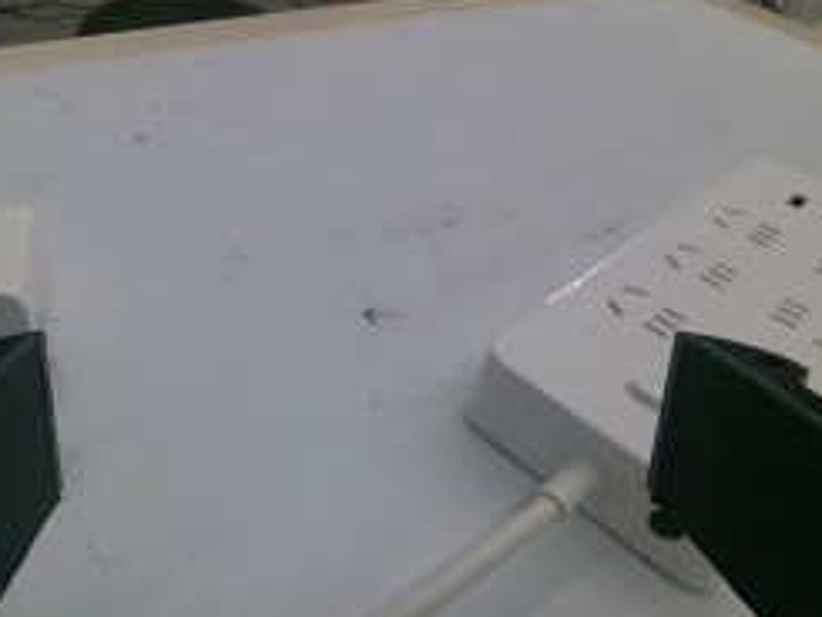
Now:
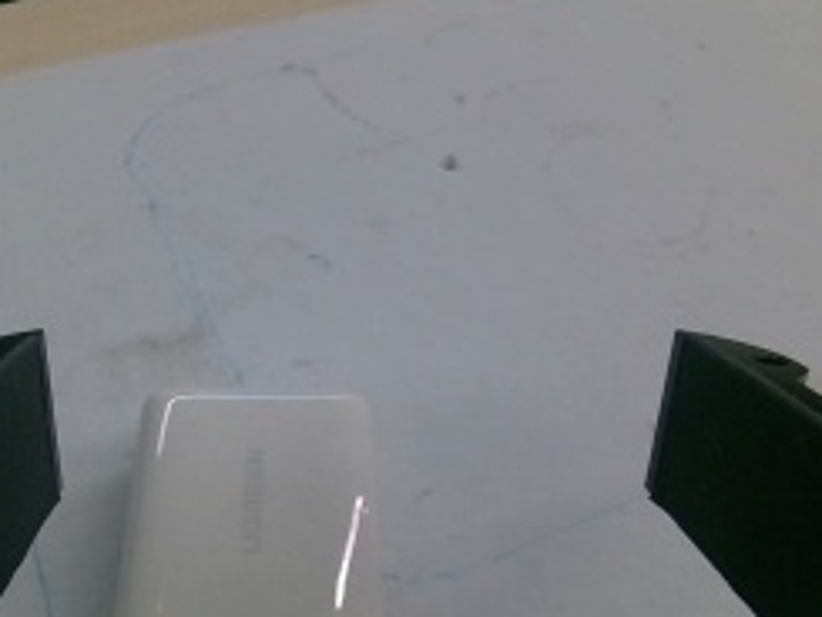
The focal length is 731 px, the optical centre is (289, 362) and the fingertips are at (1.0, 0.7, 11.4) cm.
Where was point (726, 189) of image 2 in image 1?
[317, 147]
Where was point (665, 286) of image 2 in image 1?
[267, 193]
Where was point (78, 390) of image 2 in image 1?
out of view
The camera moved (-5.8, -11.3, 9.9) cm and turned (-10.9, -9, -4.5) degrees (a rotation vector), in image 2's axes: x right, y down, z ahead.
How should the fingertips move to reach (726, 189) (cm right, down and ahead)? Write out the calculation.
Match in image 1: (317, 147)
Lens distortion: small
Corrected for the turn = (317, 147) rotated by (10.9, 9, 4.5) degrees = (465, -14)
Disparity in x = 465 - 726 = -261 px
Pixels from centre = 465 - 289 = 176 px
Depth = (focal length * move right - pixels from centre * move ahead) / disparity = (731 * (-5.8) - 176 * 9.9) / (-261) = (-4239.8 - 1742.4) / (-261) = -5982.2 / (-261) = 22.9 cm
Right of the camera = (x - centre x) * depth / focal length = (726 - 289) * 22.9 / 731 = 13.7 cm
Down from the camera = (y - centre y) * depth / focal length = (189 - 362) * 22.9 / 731 = -5.4 cm
From the fingertips = (right, down, depth) - fingertips = (13.7, -5.4, 22.9) - (1.0, 0.7, 11.4) = (12.7, -6.1, 11.5) cm
Is that point where the fingertips would close? no
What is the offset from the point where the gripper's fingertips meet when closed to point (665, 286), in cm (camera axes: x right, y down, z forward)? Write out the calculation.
Match in image 1: (267, 193)
Lens distortion: small
Corrected for the turn = (267, 193) rotated by (10.9, 9, 4.5) degrees = (405, 39)
Disparity in x = 405 - 665 = -260 px
Pixels from centre = 405 - 289 = 116 px
Depth = (focal length * move right - pixels from centre * move ahead) / disparity = (731 * (-5.8) - 116 * 9.9) / (-260) = (-4239.8 - 1148.4) / (-260) = -5388.2 / (-260) = 20.7 cm
Right of the camera = (x - centre x) * depth / focal length = (665 - 289) * 20.7 / 731 = 10.6 cm
Down from the camera = (y - centre y) * depth / focal length = (286 - 362) * 20.7 / 731 = -2.2 cm
From the fingertips = (right, down, depth) - fingertips = (10.6, -2.2, 20.7) - (1.0, 0.7, 11.4) = (9.6, -2.9, 9.3) cm
Is that point where the fingertips would close? no
